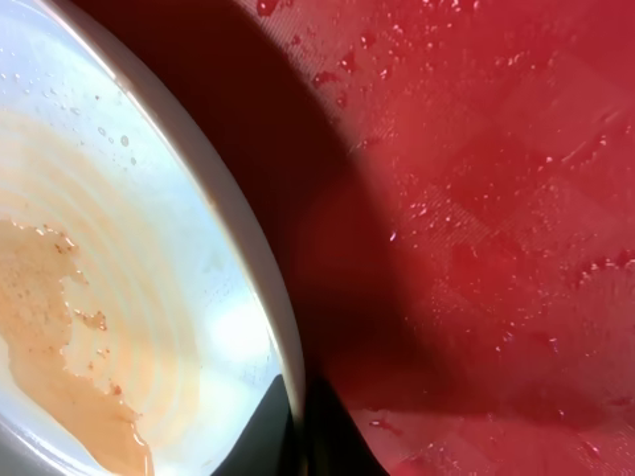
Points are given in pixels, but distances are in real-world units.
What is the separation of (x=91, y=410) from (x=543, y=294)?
13.7cm

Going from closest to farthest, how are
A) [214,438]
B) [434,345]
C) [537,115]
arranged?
[537,115] → [434,345] → [214,438]

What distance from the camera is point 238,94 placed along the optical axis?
0.258 feet

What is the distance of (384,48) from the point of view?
67 millimetres

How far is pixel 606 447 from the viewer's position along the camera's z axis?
79mm

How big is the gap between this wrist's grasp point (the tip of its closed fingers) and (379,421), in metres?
0.02

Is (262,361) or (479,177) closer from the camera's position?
(479,177)

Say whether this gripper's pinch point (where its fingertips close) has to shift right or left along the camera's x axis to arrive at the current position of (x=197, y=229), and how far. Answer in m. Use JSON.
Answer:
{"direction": "left", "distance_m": 0.022}

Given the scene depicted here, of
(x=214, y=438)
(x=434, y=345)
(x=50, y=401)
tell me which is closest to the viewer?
(x=434, y=345)

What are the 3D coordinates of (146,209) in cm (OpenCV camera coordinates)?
(-3.8, -0.6, 9.4)

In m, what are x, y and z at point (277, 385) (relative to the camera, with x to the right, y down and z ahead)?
(-0.008, 0.029, 0.084)

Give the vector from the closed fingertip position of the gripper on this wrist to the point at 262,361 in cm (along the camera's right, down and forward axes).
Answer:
(-0.9, -0.6, 0.2)

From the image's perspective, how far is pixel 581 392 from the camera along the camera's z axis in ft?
0.25

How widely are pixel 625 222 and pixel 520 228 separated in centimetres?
1.4

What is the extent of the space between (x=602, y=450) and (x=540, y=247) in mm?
42

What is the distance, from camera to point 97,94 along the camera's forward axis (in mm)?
86

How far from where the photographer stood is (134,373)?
12.0 centimetres

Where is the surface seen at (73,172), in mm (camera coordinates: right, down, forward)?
(-58, -16, 99)

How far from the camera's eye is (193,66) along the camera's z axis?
0.262ft

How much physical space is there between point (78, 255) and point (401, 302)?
8.4 centimetres

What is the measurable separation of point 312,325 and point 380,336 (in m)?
0.01

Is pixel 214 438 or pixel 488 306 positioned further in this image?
pixel 214 438

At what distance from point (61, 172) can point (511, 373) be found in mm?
108

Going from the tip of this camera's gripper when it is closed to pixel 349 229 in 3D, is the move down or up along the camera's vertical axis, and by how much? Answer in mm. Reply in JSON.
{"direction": "up", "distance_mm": 36}

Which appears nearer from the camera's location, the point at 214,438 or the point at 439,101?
the point at 439,101

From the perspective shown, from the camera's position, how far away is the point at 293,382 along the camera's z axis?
0.08 metres

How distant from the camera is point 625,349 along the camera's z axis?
0.233ft
